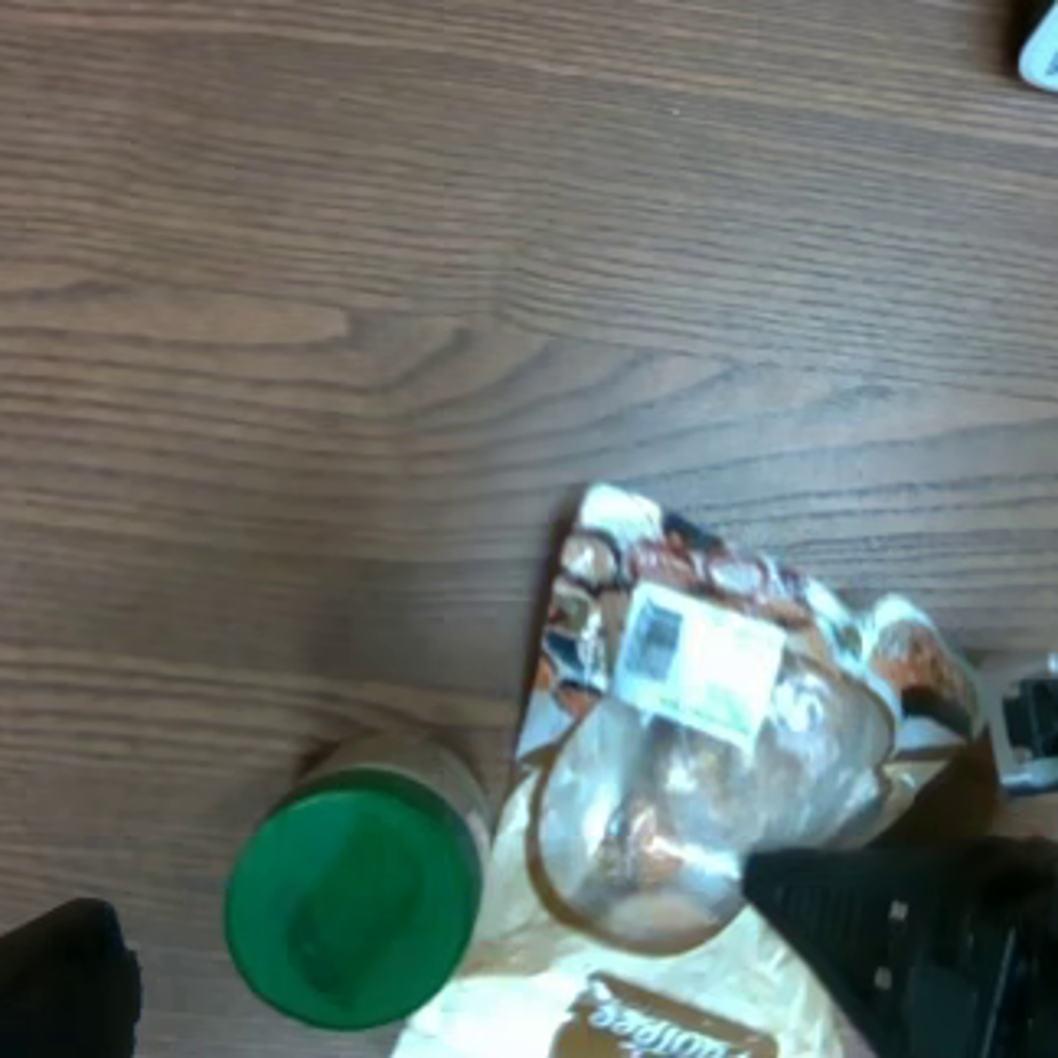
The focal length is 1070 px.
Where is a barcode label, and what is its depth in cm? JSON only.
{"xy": [700, 657], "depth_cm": 35.6}
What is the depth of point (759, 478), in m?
0.370
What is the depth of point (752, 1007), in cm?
36.9
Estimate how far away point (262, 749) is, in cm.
35.7
